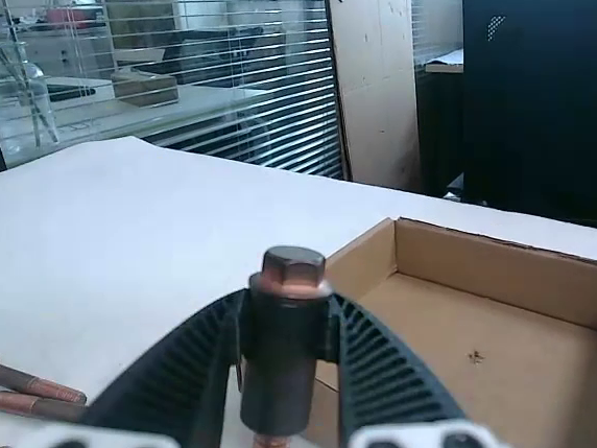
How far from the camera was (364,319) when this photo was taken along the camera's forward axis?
0.373 ft

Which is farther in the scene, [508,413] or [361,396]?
[508,413]

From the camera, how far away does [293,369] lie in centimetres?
12.3

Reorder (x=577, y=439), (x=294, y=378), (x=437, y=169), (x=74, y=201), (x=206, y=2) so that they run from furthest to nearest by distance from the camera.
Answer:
(x=437, y=169) > (x=206, y=2) > (x=74, y=201) > (x=577, y=439) > (x=294, y=378)

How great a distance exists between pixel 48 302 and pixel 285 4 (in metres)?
1.21

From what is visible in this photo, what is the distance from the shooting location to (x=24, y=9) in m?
0.86

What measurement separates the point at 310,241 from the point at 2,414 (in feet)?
0.76

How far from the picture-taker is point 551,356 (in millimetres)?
258

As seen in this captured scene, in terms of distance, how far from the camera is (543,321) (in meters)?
0.28

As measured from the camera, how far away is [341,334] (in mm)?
108

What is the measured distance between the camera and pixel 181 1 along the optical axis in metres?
1.09

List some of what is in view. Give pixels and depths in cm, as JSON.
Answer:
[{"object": "black sleeve", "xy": [285, 352], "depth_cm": 12.1}, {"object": "box", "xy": [478, 321], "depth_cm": 28.5}, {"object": "copper bolt", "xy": [290, 268], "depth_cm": 11.8}]

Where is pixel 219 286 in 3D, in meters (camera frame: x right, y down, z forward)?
(-0.055, 0.044, 0.327)

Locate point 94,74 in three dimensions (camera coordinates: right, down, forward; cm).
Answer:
(-42.2, -30.9, 97.9)

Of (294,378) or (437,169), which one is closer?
(294,378)

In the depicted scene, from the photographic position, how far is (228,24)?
47.28 inches

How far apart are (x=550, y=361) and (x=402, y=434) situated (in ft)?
0.71

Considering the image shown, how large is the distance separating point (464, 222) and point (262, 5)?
106.3 cm
